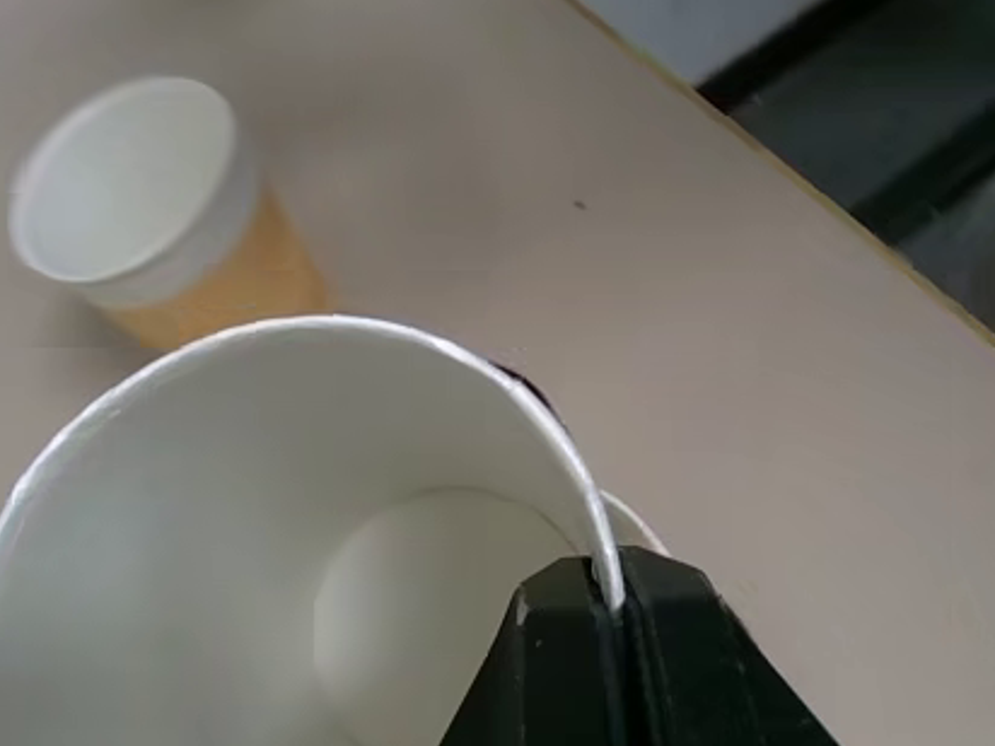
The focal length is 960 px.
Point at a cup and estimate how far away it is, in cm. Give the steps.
Position in the image: (175, 257)
Opposite edges: (56, 281), (262, 175)
Apparent size = sqrt((262 - 56)^2 + (281 - 175)^2) = 232 px
Actual size ≈ 6.3 cm
Depth = focal length * actual size / apparent size = 960 * 6.3 / 232 = 26.1 cm
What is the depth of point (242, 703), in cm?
14.3
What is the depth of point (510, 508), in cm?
16.1
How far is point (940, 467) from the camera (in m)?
0.25
